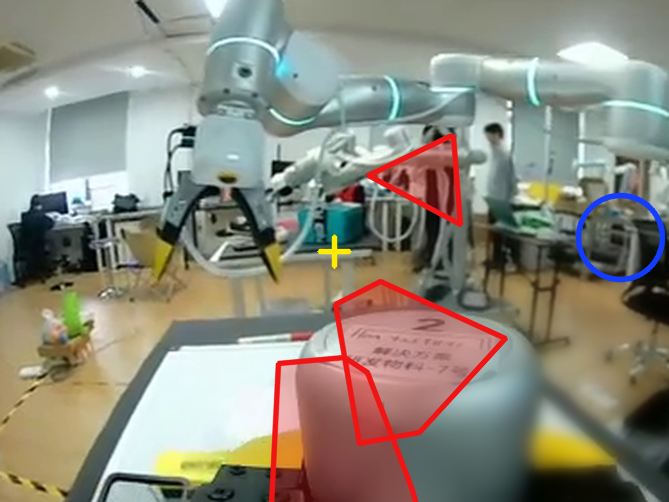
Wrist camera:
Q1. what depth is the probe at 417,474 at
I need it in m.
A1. Close to 0.06 m.

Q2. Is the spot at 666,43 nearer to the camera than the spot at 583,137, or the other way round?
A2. Going with the spot at 666,43.

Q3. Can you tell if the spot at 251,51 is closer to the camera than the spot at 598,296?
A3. Yes

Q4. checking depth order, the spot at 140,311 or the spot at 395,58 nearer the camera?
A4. The spot at 140,311 is nearer.

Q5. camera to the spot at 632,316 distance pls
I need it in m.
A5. 2.41 m or so.

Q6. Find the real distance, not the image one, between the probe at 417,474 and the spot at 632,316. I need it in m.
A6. Close to 3.41 m.

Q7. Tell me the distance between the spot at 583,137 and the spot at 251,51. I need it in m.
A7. My estimate is 5.40 m.

